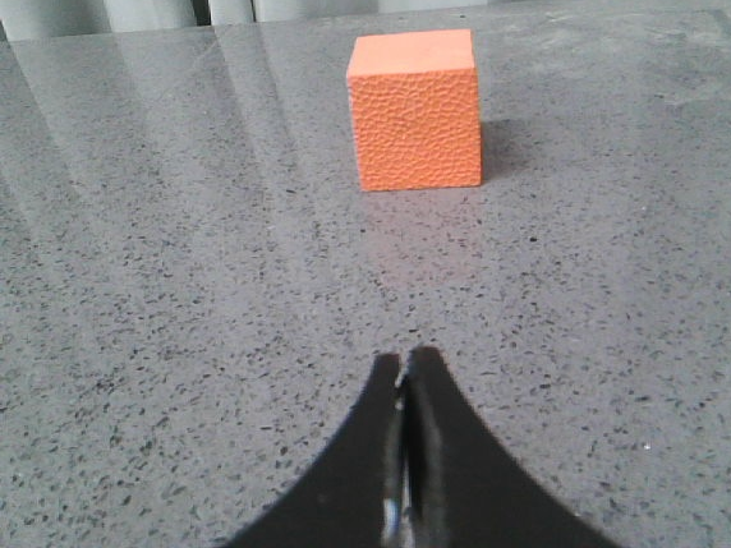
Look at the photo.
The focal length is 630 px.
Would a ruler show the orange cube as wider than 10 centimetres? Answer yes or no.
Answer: No
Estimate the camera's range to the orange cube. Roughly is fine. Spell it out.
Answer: Twenty-eight centimetres
